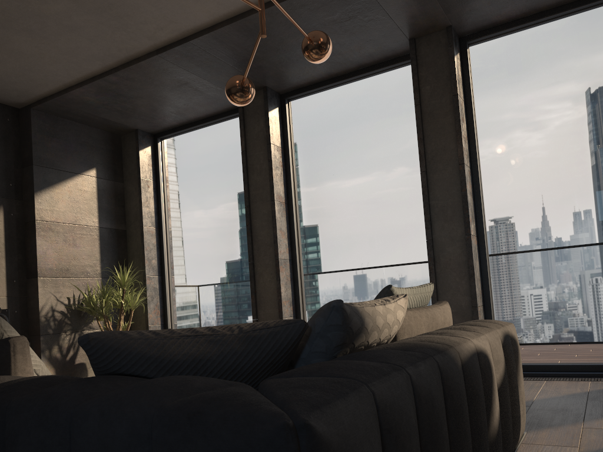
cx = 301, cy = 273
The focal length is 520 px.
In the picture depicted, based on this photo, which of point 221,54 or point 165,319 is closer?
point 221,54

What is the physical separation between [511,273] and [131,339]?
3941 mm

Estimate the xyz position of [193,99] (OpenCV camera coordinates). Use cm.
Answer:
(-116, -188, 559)

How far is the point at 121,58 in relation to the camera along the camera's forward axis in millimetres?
4698

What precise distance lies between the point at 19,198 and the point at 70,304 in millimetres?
1245

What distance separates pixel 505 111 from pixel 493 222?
96 centimetres

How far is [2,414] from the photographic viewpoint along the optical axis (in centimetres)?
105

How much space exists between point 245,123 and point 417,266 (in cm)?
239

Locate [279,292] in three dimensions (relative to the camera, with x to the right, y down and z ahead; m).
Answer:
(-0.22, 0.19, 5.28)

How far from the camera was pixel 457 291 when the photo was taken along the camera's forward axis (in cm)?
441

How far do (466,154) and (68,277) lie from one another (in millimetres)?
4307

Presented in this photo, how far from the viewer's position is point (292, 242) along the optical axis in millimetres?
5509

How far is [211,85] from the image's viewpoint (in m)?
5.29

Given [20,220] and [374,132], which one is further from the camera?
[20,220]

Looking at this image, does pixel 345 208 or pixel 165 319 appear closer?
pixel 345 208

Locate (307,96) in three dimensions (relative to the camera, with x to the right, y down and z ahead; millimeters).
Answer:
(59, -1870, 5495)

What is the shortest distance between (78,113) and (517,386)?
17.8 ft

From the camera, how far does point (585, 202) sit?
13.7ft

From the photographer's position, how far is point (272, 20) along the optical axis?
4172 millimetres

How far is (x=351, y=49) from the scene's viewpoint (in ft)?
15.6

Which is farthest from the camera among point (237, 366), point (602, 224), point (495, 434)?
point (602, 224)

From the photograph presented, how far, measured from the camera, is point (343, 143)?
5271 mm

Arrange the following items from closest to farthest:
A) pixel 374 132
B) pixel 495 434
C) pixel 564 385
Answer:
pixel 495 434 → pixel 564 385 → pixel 374 132
